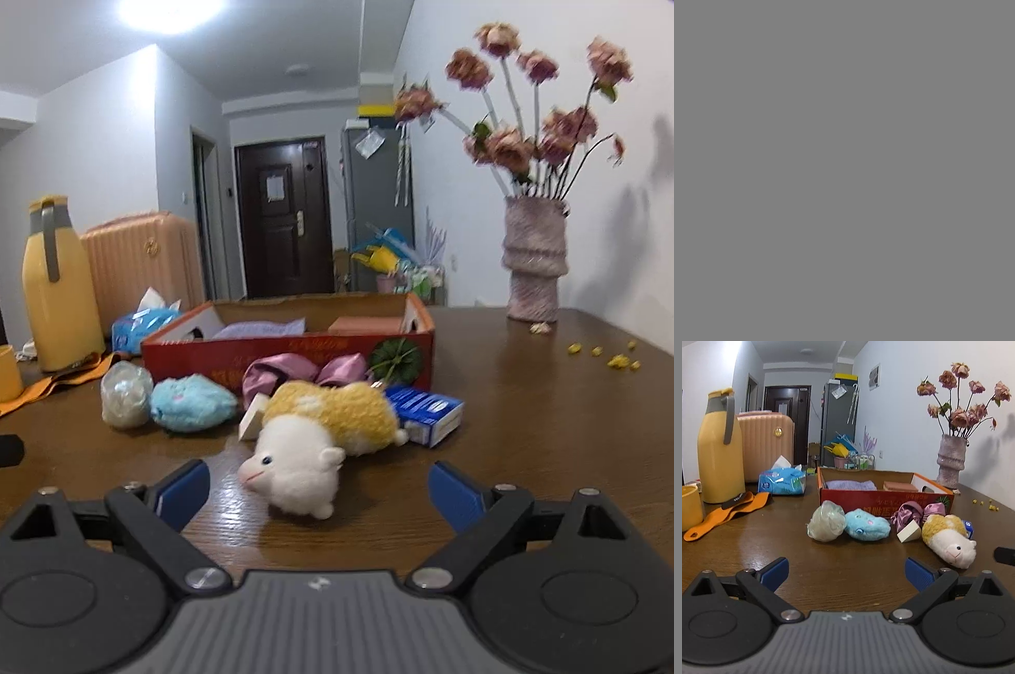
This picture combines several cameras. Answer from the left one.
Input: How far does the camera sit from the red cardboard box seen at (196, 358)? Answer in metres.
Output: 0.407 metres.
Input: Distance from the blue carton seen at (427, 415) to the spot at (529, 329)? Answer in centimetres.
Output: 42.7 centimetres.
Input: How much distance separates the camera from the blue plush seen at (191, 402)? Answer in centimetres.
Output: 33.7 centimetres.
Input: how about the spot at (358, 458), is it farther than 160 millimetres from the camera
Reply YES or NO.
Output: YES.
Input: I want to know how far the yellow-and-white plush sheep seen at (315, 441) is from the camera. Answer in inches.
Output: 9.6 inches.
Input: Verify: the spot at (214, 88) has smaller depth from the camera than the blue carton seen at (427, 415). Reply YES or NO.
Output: NO.
